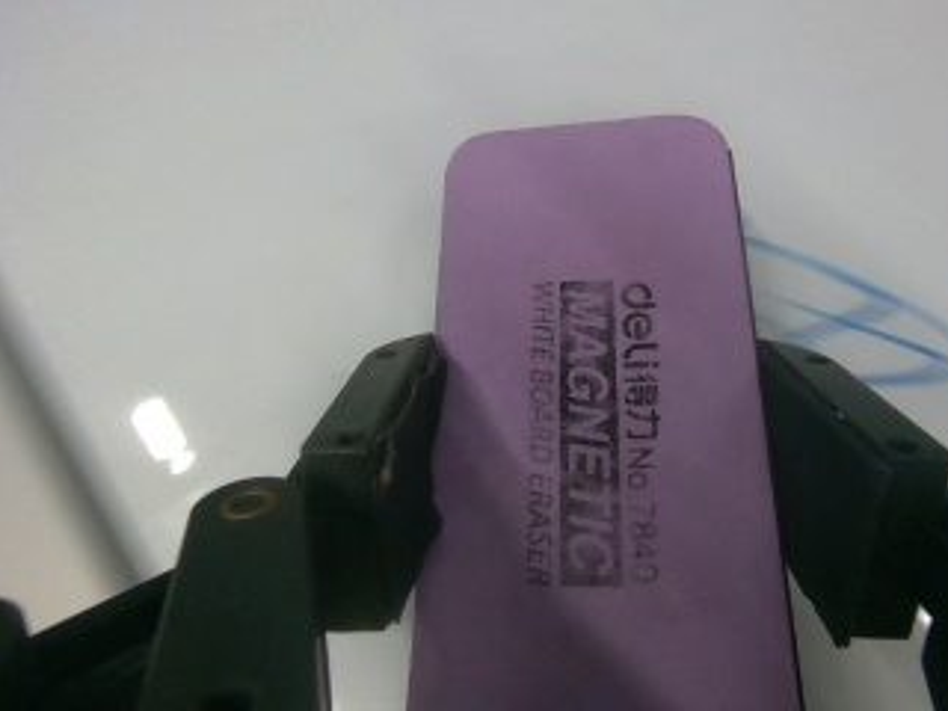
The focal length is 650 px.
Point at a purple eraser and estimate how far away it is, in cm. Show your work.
Position in the image: (602, 585)
Edges: (442, 414), (759, 414)
Size in the image = 759 - 442 = 317 px
Physical size ≈ 4.1 cm
Depth = focal length × physical size / size in the image = 650 × 4.1 / 317 = 8.4 cm
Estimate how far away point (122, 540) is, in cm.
12.5
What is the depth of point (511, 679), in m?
0.075
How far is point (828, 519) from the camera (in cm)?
7.2
